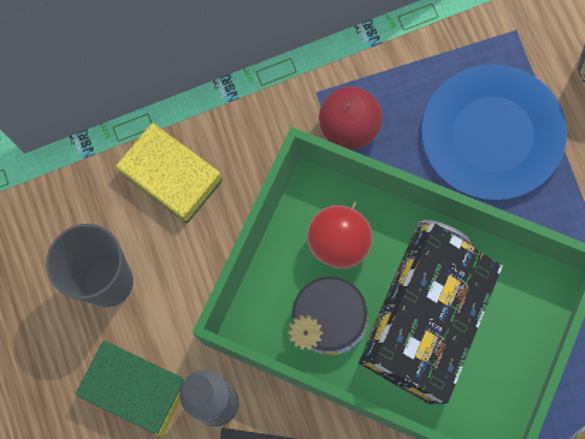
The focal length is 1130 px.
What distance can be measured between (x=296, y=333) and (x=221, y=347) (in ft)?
0.28

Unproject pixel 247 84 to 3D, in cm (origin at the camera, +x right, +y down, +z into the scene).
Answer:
(-8.6, -25.6, 212.7)

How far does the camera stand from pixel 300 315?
4.095ft

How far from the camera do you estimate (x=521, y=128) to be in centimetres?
133.3

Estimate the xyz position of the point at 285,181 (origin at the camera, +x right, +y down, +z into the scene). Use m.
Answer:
(-0.008, -0.044, 1.326)

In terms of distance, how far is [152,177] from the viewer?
133.4 cm

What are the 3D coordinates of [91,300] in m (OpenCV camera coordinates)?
(-0.221, 0.089, 1.246)

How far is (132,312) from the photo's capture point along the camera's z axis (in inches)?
52.02

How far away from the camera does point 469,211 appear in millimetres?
1258

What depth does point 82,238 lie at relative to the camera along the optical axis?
127.0cm

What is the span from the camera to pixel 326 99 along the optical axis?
4.307 feet

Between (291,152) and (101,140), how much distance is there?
0.91 meters

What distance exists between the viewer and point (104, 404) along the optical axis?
126.2 cm

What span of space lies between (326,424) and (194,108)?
990 mm

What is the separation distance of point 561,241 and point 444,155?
18.5 centimetres

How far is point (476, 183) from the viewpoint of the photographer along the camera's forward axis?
51.64 inches
